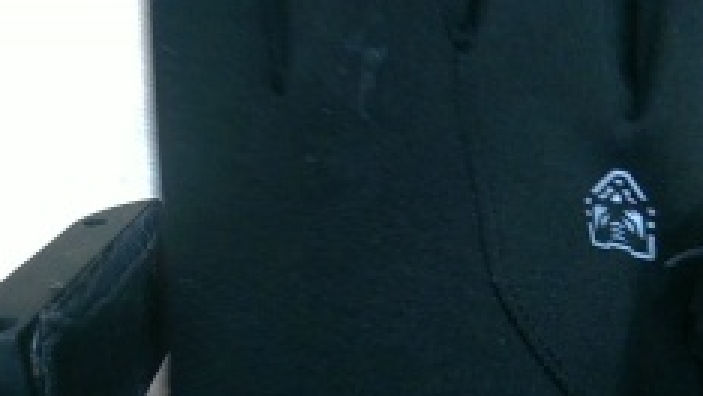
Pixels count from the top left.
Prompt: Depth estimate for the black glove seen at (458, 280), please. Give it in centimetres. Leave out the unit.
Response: 9.6

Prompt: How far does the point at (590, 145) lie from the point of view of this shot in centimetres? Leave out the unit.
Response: 10.2

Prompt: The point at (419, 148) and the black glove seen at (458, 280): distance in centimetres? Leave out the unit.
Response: 2.2

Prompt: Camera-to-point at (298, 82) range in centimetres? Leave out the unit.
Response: 10.6

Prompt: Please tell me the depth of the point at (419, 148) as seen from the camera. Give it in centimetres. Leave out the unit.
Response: 10.2

